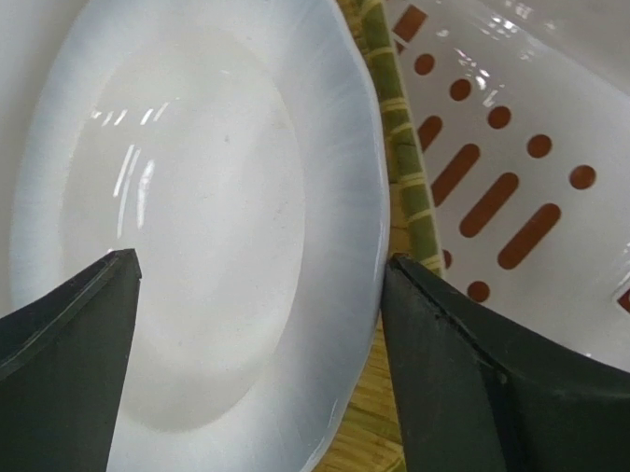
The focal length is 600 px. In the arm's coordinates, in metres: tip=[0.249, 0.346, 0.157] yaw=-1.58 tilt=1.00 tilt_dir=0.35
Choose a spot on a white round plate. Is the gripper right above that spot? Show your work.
White round plate: at (203, 160)
Spot straight below the gripper: (389, 242)
Gap right in the picture ≈ -0.052 m
Gap up in the picture ≈ 0.033 m
Picture right, in the arm's axes = (cos(yaw), sin(yaw)) = (cos(-1.58), sin(-1.58)) = (-0.009, -1.000)
Picture up, in the arm's axes = (-sin(yaw), cos(yaw)) = (1.000, -0.009)
Move = gap right × picture right + gap up × picture up = -0.052 × (-0.009, -1.000) + 0.033 × (1.000, -0.009) = (0.033, 0.052) m
Target = tip + move = (0.249, 0.346) + (0.033, 0.052) = (0.282, 0.398) m
Length of the move = √(0.033² + 0.052²) = 0.062 m
Lined up (within 0.02 m)? 0.062 ≥ 0.02, so no
